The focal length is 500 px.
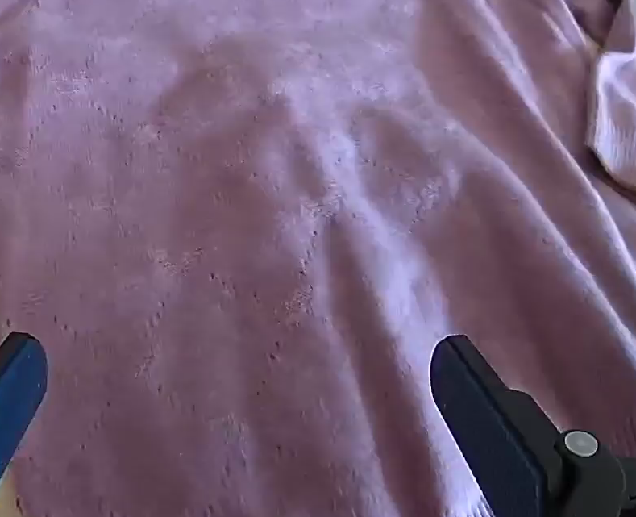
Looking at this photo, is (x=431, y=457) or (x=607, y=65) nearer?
(x=431, y=457)

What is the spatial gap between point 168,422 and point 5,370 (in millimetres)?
99

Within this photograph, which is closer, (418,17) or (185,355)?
(185,355)

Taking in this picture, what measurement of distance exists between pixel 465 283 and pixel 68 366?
172 mm

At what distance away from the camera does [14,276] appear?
175mm

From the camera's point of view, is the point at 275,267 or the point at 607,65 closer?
the point at 275,267

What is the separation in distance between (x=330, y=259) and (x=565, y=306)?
0.374 feet

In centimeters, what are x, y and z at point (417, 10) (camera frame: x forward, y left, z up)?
(29.0, -6.9, 15.7)

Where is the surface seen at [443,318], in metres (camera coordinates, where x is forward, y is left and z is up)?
(0.210, -0.055, -0.027)

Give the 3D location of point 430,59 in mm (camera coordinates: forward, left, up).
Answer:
(271, -70, 115)

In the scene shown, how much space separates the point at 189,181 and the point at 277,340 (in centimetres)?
7.8

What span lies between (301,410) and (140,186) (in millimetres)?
115

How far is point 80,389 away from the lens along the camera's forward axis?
0.559 feet

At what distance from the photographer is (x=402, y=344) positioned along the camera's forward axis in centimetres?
19.4

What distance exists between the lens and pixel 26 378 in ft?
0.295

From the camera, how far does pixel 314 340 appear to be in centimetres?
19.1

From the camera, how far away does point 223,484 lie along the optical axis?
0.542 ft

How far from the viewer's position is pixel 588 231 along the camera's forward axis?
231mm

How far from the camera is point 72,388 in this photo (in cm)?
16.9

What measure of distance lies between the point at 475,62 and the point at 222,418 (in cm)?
23.6

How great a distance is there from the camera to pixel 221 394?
0.591 ft
